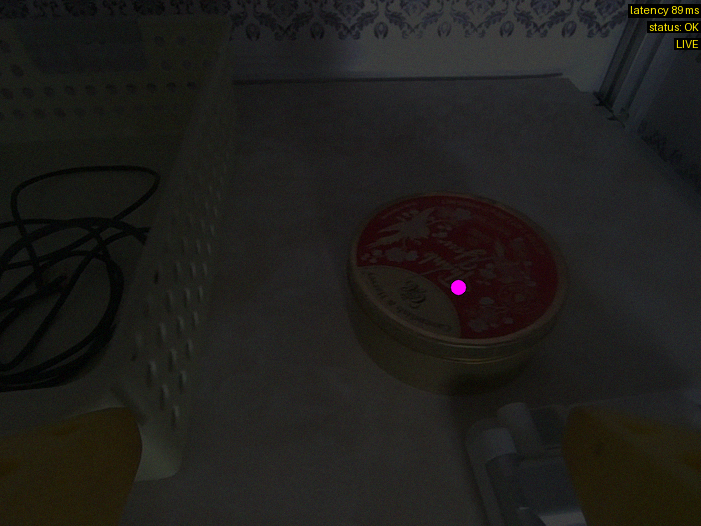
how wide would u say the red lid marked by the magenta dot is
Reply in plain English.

roughly 0.092 m

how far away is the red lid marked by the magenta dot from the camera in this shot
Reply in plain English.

The depth is 0.183 m.

